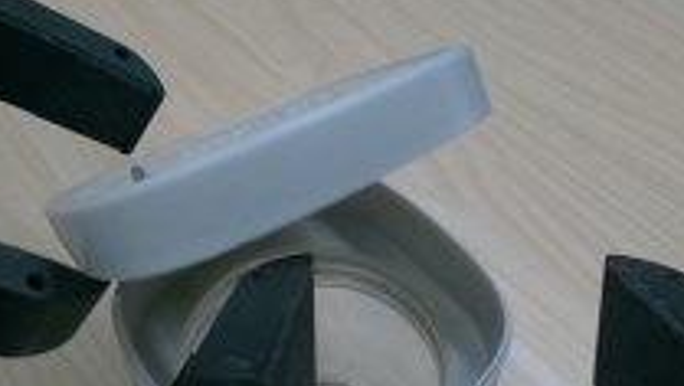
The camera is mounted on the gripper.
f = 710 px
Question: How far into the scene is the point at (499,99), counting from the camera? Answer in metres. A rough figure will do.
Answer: 0.36 m

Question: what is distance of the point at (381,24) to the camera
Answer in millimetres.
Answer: 406 mm

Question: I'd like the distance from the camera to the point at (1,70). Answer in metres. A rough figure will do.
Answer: 0.15 m

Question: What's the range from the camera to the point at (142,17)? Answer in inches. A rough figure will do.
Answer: 16 in

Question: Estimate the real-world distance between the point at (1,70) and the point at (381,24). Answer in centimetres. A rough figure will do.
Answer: 28 cm

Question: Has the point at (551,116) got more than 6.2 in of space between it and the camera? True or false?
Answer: true

